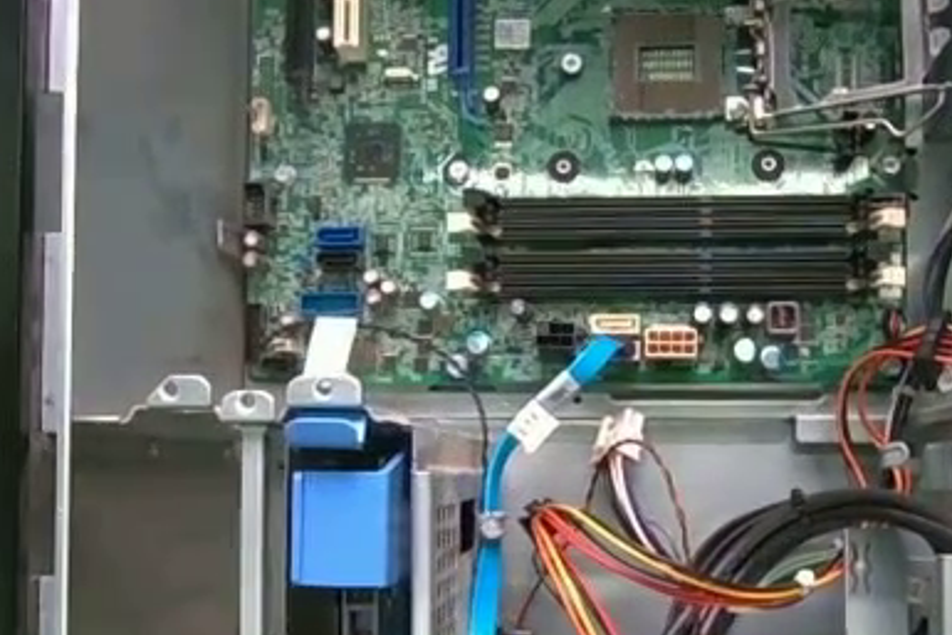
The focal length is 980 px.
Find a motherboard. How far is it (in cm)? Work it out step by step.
Pixel: (589, 85)
Endpoints: (250, 112), (930, 112)
Size in pixels = 930 - 250 = 680 px
Actual size ≈ 25.0 cm
Distance = focal length × actual size / size in pixels = 980 × 25.0 / 680 = 36.0 cm
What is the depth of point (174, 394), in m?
0.229
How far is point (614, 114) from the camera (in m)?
0.362
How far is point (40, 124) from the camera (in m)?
0.218
